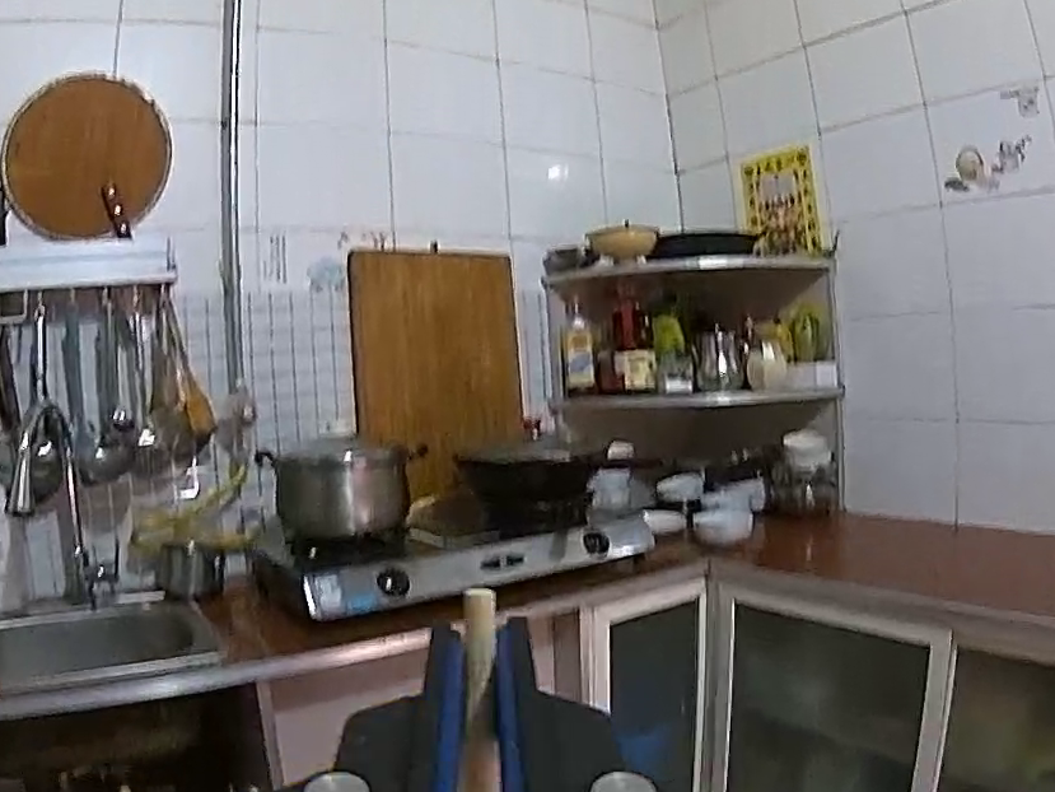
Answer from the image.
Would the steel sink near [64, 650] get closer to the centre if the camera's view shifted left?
yes
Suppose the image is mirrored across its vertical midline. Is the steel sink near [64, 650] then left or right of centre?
right
